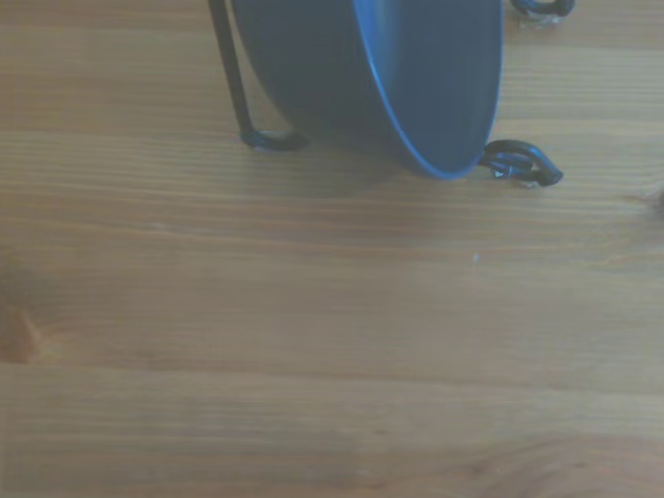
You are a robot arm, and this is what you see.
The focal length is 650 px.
> Could you work out the distance between the spot at (213, 190) and the spot at (268, 308)? Use millimeters. Leave out the unit.
52
> What's the straight distance from the bowl seen at (415, 70) over to the spot at (260, 332)? Use millimeters. Leave out the unit.
117
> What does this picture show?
It shows a dark round container with thin dark metal-like parts, tipped on its side on a wooden surface.
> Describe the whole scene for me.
A dark, round, open container with a bluish rim lies tipped on its side at the top of the view, partly cut off by the edge. Dark, thin metal-like pieces with curved ends stick out around it. The rest of the view is a bare wooden surface with visible grain and a few knots.
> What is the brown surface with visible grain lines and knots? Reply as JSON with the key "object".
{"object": "wooden tabletop or board surface"}
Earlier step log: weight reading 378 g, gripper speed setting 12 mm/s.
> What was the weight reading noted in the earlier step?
It was 378 g.
